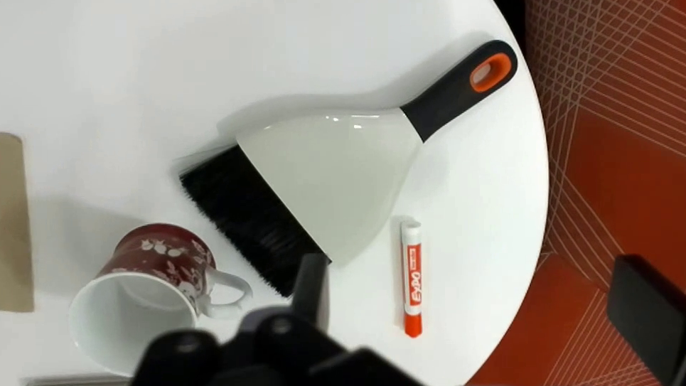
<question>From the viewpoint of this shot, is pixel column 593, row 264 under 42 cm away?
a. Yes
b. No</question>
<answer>b</answer>
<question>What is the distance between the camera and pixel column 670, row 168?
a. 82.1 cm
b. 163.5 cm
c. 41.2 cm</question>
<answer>a</answer>
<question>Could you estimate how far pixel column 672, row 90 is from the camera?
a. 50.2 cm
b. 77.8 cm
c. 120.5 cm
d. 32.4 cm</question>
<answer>b</answer>
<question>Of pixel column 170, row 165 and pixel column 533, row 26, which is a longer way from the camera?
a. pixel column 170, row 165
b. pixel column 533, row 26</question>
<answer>b</answer>
